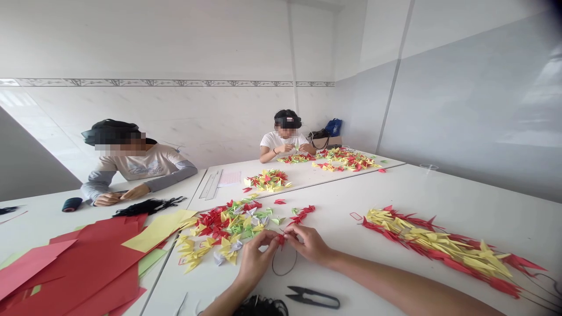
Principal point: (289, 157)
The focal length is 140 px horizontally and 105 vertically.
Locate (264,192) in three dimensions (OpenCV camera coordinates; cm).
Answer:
(-11.7, 21.2, 64.3)

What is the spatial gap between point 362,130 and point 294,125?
50.77 inches

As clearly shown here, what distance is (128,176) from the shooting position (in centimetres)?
97.6

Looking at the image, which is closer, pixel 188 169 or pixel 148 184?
pixel 148 184

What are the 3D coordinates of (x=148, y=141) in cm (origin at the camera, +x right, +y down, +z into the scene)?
(-94.7, -14.8, 92.8)

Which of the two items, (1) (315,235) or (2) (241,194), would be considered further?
(2) (241,194)

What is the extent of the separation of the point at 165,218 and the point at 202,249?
279 millimetres

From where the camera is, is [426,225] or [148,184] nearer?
[426,225]

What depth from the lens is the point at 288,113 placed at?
962 mm

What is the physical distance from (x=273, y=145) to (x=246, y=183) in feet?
1.74

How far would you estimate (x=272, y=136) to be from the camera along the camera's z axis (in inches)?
45.44

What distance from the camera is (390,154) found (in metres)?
1.64

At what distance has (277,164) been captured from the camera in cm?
103.7

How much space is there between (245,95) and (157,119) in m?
1.14

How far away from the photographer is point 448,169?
134.8cm

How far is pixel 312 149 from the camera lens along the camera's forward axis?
118.7 centimetres

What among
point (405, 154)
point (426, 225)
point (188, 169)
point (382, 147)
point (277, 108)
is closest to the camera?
point (426, 225)

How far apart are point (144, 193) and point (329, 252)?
94.4 cm

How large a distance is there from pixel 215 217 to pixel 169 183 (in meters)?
0.56

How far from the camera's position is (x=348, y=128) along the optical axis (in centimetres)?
212.7

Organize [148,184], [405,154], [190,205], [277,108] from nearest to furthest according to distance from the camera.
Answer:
1. [190,205]
2. [148,184]
3. [405,154]
4. [277,108]

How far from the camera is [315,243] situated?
12.60 inches

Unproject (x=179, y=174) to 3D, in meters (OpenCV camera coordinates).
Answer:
(-0.688, 0.134, 0.862)
